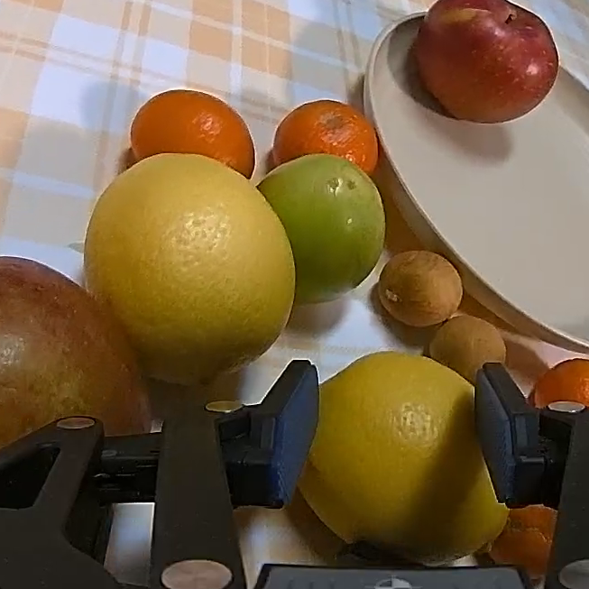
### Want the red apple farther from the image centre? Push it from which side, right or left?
left

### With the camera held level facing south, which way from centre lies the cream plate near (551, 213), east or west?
west

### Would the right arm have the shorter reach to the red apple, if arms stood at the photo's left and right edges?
yes

